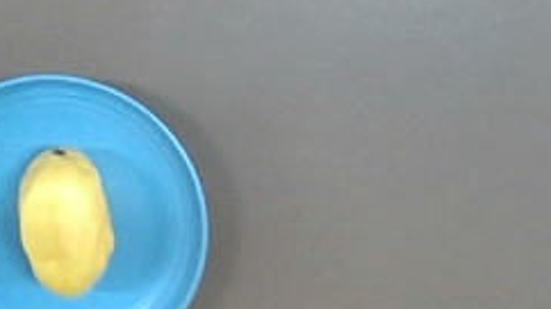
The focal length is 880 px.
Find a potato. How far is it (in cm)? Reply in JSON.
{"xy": [62, 219], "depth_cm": 51.6}
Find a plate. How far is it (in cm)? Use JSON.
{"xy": [153, 266], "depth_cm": 57.6}
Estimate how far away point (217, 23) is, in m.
0.57
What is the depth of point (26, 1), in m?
0.57
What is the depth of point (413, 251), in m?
0.58
